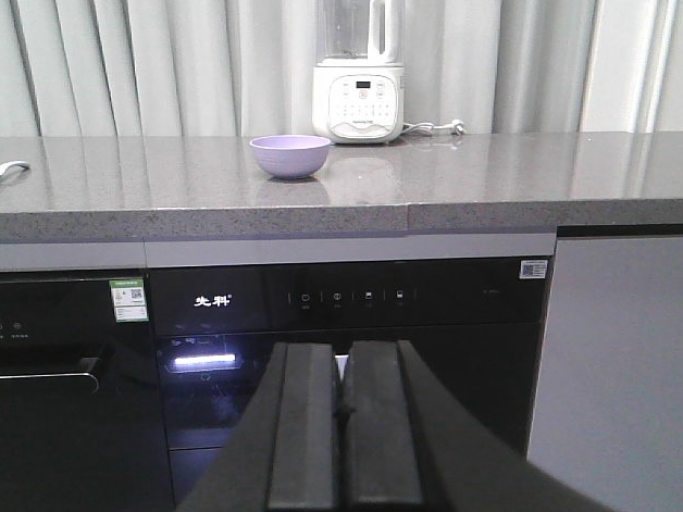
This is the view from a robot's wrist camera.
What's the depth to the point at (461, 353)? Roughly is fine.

around 86 cm

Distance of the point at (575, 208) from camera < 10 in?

no

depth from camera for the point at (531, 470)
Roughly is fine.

around 7 cm

